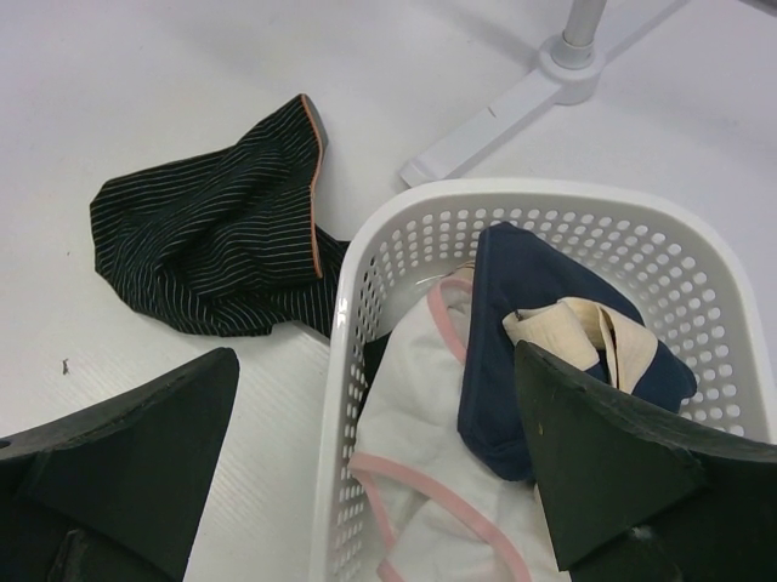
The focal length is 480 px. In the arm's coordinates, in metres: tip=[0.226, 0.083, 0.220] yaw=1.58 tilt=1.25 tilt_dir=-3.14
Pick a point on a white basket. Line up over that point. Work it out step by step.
White basket: at (346, 291)
Where the gripper would land: (383, 407)
Error right in the image ≈ -0.020 m
Error up in the image ≈ 0.068 m
Image right, in the arm's axes = (cos(yaw), sin(yaw)) = (cos(1.58), sin(1.58)) = (-0.009, 1.000)
Image up, in the arm's axes = (-sin(yaw), cos(yaw)) = (-1.000, -0.009)
Move = error right × image right + error up × image up = -0.020 × (-0.009, 1.000) + 0.068 × (-1.000, -0.009) = (-0.068, -0.021) m
New position = tip + move = (0.226, 0.083) + (-0.068, -0.021) = (0.158, 0.062) m
Length of the move = √((-0.068)² + (-0.021)²) = 0.071 m
Lined up already (within 0.02 m)? 0.071 ≥ 0.02, so no
